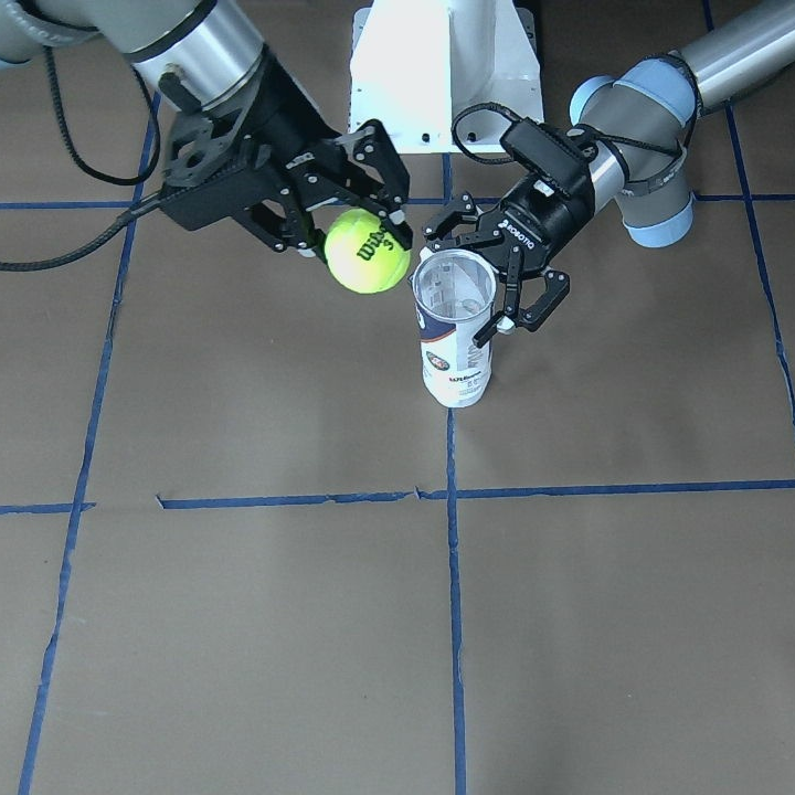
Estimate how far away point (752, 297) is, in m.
0.961
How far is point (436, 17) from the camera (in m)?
0.908
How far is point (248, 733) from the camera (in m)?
0.731
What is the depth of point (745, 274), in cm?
97.1
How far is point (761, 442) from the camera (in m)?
0.877
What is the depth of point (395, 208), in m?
0.595
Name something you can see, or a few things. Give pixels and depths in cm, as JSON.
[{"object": "clear tennis ball can", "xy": [454, 290], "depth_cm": 77.2}]
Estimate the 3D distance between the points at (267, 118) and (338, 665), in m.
0.518
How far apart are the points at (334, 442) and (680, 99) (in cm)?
50.6
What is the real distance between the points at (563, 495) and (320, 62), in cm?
71.3
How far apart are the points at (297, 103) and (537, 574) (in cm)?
51.2
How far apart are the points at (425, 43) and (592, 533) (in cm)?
63.8
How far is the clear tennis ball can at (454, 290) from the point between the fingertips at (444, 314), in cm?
6.0
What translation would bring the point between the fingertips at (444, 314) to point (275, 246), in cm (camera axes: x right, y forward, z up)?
-12.6, -11.0, 4.1
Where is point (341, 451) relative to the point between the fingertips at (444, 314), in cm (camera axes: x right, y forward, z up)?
-12.5, 13.0, -13.7
